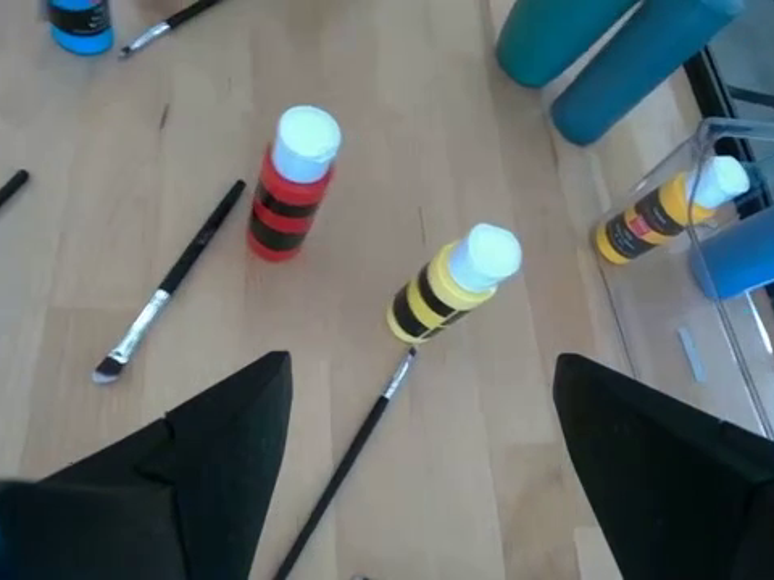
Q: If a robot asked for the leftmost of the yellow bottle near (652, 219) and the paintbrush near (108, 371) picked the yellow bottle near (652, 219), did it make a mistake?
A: Yes
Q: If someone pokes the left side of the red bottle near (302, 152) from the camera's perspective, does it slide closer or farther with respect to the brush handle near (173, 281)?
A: Farther
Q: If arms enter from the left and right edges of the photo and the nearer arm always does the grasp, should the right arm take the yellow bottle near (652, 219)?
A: Yes
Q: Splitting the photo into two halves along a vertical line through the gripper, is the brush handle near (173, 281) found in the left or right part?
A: Left
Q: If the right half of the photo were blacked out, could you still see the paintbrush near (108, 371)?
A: Yes
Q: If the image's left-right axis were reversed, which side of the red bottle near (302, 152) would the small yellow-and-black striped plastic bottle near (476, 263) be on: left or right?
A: Left
